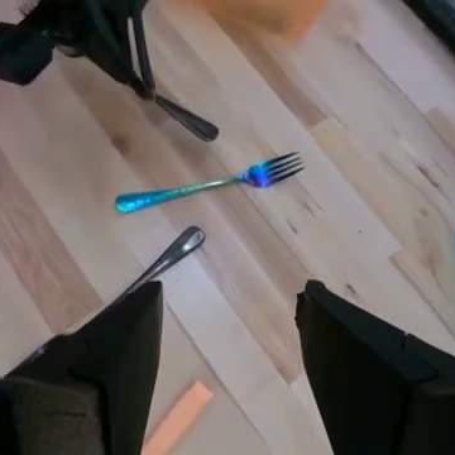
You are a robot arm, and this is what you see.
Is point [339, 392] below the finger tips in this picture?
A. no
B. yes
B
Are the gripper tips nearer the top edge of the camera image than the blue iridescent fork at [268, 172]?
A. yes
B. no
B
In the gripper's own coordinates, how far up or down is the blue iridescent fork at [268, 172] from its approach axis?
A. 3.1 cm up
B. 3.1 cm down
B
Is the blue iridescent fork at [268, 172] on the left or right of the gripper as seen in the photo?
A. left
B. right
B
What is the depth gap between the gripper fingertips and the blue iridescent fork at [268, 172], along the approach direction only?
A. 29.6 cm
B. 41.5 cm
A
